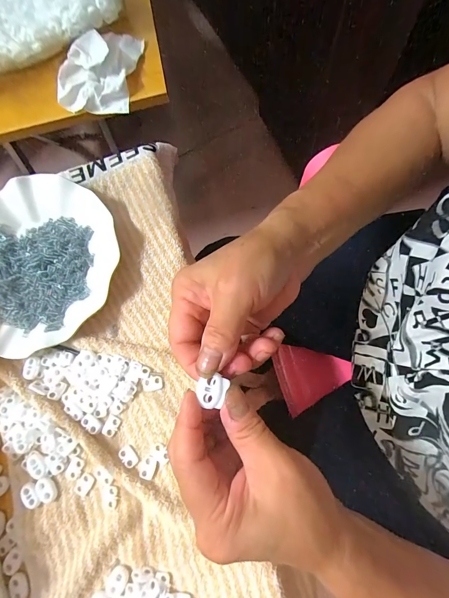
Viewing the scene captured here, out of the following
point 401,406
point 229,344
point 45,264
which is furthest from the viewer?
point 45,264

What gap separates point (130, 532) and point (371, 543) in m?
0.199

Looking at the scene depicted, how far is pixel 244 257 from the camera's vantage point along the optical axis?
0.184 metres

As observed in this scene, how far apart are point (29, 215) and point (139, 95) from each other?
200 mm

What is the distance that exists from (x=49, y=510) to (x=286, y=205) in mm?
332

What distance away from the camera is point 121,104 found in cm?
37.4

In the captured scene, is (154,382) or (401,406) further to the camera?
(154,382)

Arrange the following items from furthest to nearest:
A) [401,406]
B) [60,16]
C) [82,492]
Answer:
[60,16]
[82,492]
[401,406]

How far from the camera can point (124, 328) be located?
312 millimetres

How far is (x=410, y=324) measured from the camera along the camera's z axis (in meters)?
0.226

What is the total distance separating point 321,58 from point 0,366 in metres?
0.581

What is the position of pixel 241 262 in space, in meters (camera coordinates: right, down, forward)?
(0.010, -0.022, 0.183)

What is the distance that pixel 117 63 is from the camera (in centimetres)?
38.2

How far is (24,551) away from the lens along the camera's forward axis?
272mm

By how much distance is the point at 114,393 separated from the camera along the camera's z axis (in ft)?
0.965

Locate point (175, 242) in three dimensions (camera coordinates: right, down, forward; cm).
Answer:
(-5.2, -5.9, 32.7)

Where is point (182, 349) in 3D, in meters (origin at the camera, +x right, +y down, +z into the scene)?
(-0.028, 0.033, 0.202)

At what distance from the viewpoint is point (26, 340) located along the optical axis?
0.985ft

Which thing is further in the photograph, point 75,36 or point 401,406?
point 75,36

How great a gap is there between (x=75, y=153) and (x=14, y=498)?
96.2 centimetres

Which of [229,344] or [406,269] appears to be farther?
[406,269]

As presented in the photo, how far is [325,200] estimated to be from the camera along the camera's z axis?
0.761ft

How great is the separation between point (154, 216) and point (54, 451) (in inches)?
9.86
